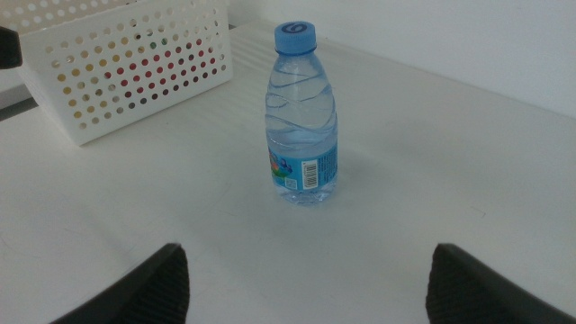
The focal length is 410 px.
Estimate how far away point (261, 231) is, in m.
0.38
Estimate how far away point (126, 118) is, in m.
0.51
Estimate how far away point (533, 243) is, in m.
0.35
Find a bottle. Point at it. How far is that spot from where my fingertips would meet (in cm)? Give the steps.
Where the fingertips would meet: pixel (310, 270), depth ≈ 11.9 cm
Bottle: pixel (292, 102), depth ≈ 31.6 cm
Ahead = object depth − fingertip depth = 31.6 − 11.9 = 19.7 cm
Right of the fingertips ≈ -0.2 cm
Down from the fingertips ≈ -7.8 cm
Distance = √(ahead² + right² + down²) = √(19.7² + (-0.2)² + (-7.8)²) = 21.2 cm
